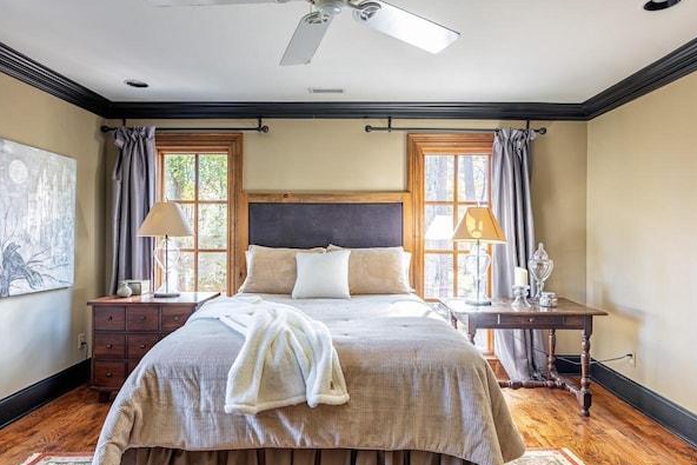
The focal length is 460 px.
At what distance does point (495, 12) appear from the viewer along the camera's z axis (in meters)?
2.46

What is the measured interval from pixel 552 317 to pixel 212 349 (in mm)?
2460

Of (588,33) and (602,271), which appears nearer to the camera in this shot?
(588,33)

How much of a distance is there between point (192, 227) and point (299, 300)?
1.55m

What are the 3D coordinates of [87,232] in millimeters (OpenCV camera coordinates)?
(-2292, 0, 4047)

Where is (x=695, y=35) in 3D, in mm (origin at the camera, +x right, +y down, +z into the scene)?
(2053, -1163, 2709)

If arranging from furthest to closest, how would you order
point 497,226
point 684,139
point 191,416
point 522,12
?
point 497,226 > point 684,139 > point 522,12 > point 191,416

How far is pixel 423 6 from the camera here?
7.84ft

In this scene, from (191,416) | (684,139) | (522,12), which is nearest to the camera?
(191,416)

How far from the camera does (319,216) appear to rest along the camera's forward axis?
422cm

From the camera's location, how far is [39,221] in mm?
3366

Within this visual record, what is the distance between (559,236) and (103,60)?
3.99 meters

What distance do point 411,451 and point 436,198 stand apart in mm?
2672

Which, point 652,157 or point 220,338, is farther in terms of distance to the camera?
point 652,157

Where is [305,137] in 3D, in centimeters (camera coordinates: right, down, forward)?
(-40, -89, 428)

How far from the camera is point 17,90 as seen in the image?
10.5 ft

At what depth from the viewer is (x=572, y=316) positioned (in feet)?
11.0

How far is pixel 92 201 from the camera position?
13.5 feet

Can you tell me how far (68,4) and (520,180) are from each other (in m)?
3.54

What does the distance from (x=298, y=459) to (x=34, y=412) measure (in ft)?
7.95

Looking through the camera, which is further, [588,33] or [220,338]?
[588,33]

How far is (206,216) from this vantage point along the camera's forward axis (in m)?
4.34

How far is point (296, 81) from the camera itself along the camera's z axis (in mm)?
3630
